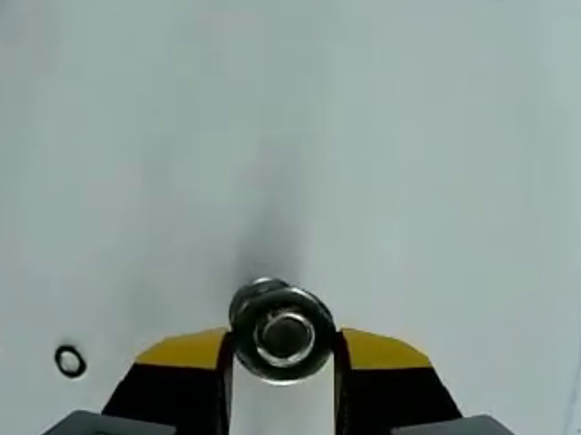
Using depth, how far is pixel [114, 11] from pixel [93, 141] in inches? Roughly is fine. -> 3 inches
Estimate the true distance between pixel [191, 180] and pixel [244, 185]. Measure in inches. Roughly is fine. -> 1 inch
Tell me how far into the scene pixel [191, 180] sits, measured from the camera. Measure in inches. Roughly is fine. -> 7 inches
Depth estimate for pixel [114, 11], please. Measure in inches. Roughly is fine. -> 7 inches
Estimate the distance between the camera and pixel [571, 253]. Measure in inches. Roughly is fine. -> 9 inches
